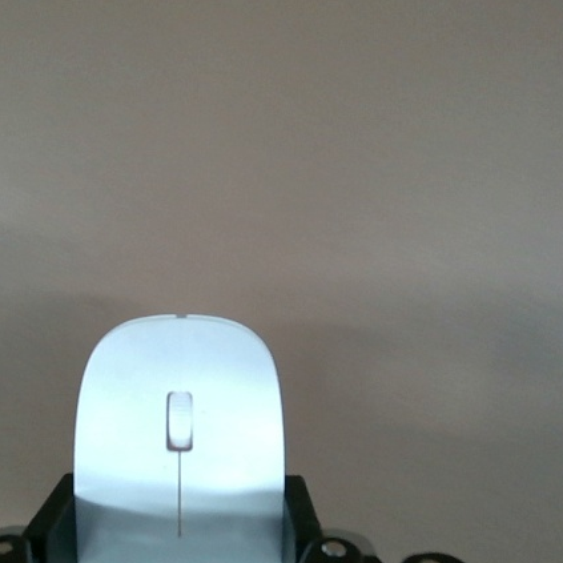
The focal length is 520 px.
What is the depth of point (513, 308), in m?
0.24
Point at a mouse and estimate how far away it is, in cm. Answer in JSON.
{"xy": [179, 429], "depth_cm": 13.9}
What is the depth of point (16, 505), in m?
0.25
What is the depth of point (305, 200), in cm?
23.9
